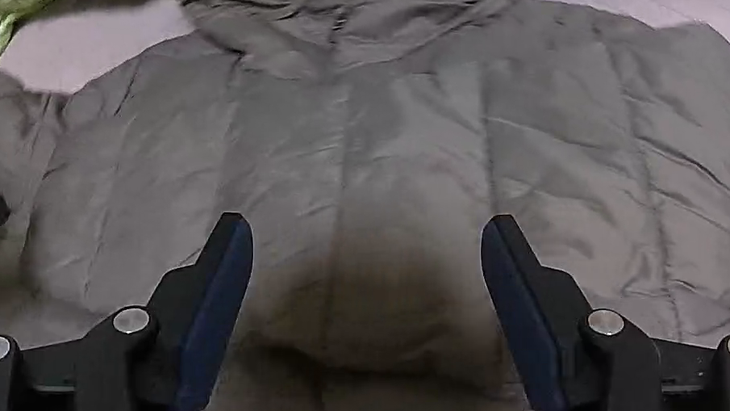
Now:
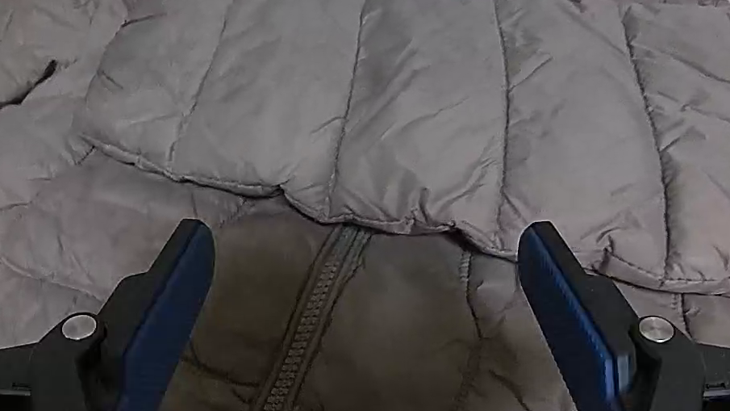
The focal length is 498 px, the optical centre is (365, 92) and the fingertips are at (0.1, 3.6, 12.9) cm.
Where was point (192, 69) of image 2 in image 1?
[94, 214]
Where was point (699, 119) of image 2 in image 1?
[550, 203]
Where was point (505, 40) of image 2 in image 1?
[345, 147]
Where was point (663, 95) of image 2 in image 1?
[511, 178]
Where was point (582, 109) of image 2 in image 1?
[411, 217]
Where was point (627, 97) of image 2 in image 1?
[467, 190]
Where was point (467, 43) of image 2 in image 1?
[306, 158]
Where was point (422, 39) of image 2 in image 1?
[266, 162]
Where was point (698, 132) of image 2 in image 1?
[545, 219]
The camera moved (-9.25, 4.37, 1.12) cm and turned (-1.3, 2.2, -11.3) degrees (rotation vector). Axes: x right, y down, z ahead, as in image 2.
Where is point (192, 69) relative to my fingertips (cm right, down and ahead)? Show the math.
In image 1: (94, 214)
Lens distortion: too large to triangulate
Depth by eye ~ 23.2 cm
Right of the camera ~ -8.4 cm
Down from the camera ~ -1.1 cm
Offset = (right, down, depth) - fingertips = (-8.4, -1.1, 23.2) - (0.1, 3.6, 12.9) = (-8.5, -4.7, 10.3) cm
Between the fingers? no
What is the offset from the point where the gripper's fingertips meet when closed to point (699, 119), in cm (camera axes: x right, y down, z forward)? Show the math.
In image 1: (550, 203)
Lens distortion: too large to triangulate
Depth by eye ~ 19.0 cm
Right of the camera ~ 15.3 cm
Down from the camera ~ 1.2 cm
Offset = (right, down, depth) - fingertips = (15.3, 1.2, 19.0) - (0.1, 3.6, 12.9) = (15.2, -2.4, 6.1) cm
Between the fingers? no
